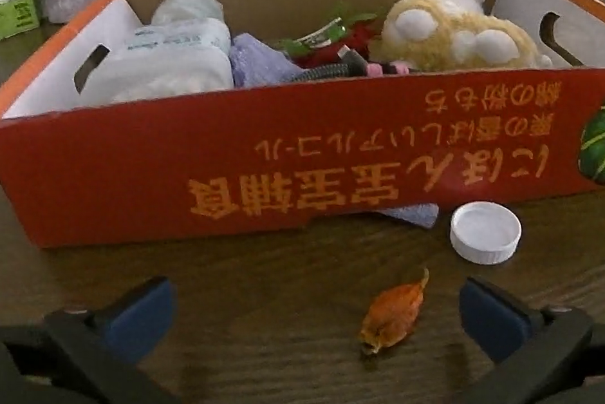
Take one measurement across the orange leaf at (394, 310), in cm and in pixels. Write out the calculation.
Physical size ≈ 1.7 cm
Endpoints: (372, 300), (416, 321)
Size in pixels = √((416 − 372)² + (321 − 300)²) = 49 px
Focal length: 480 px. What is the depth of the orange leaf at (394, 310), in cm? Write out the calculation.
Distance = focal length × physical size ÷ size in pixels = 480 × 1.7 ÷ 49 = 16.7 cm
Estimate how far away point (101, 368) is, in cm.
7.0
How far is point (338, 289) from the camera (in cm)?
18.4
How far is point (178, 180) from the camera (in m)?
0.19
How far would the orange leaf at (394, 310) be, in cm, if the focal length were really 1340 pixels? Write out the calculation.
Distance = focal length × physical size ÷ size in pixels = 1340 × 1.7 ÷ 49 = 46.5 cm
